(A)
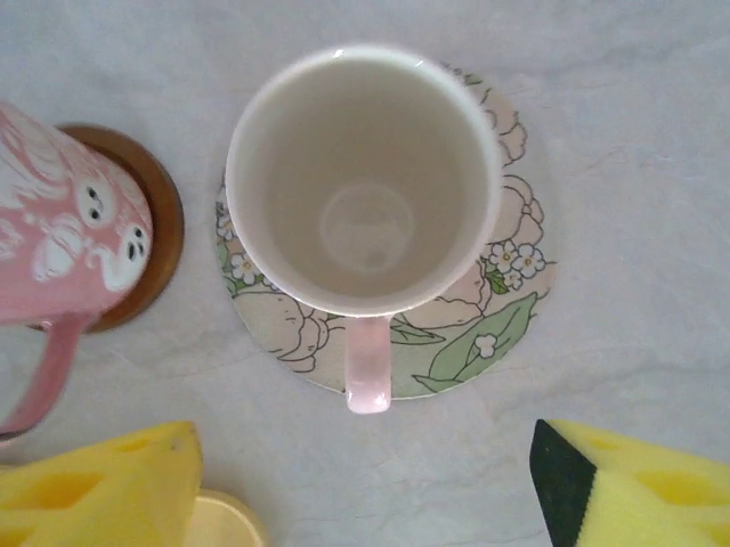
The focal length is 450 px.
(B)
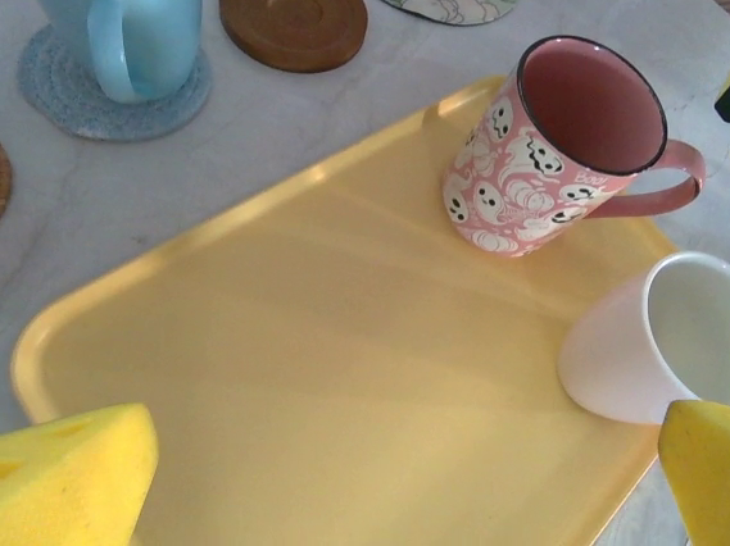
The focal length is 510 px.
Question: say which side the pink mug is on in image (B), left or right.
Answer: Right

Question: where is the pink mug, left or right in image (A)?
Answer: Left

